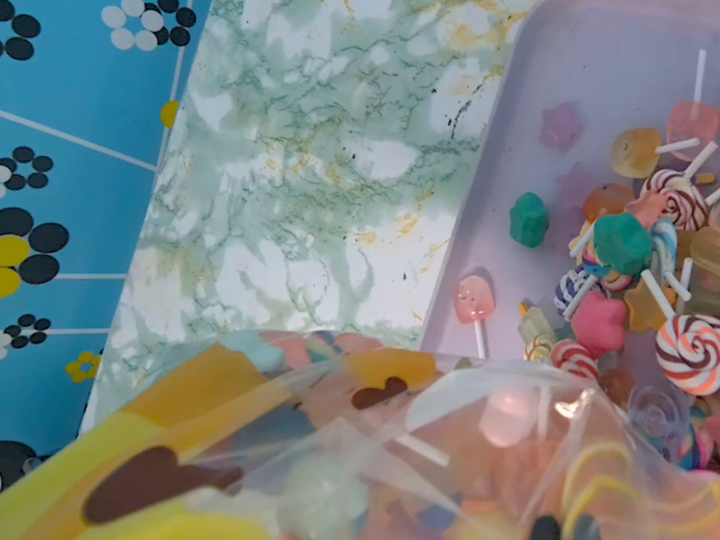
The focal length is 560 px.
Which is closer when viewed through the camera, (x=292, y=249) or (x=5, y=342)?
(x=292, y=249)

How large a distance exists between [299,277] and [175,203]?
0.17 meters

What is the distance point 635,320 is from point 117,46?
538 mm

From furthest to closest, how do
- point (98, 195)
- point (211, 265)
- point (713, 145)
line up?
point (98, 195) → point (211, 265) → point (713, 145)

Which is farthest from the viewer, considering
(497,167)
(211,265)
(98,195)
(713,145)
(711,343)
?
(98,195)

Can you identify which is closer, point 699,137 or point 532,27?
point 699,137

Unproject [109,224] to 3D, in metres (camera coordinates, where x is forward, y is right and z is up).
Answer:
(0.638, -0.222, 0.045)

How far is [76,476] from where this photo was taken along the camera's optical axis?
5.31 inches

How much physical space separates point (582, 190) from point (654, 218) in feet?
0.16

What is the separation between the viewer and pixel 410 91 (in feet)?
1.07

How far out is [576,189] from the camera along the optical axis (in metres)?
0.24

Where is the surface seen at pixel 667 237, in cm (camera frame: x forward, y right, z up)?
(18.0, 11.1, 1.1)

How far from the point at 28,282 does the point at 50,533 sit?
1.811 ft

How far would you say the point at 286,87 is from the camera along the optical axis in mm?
417

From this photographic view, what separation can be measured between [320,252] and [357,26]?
0.449 ft

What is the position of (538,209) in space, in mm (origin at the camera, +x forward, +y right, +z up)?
(246, 83, 26)

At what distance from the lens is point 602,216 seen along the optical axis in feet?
0.64

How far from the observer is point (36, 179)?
59.3 centimetres

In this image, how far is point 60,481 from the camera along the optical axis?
135mm

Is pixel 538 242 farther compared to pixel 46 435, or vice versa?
pixel 46 435

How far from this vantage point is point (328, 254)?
0.37 meters

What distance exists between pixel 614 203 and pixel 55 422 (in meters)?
0.63

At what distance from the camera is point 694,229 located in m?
0.19
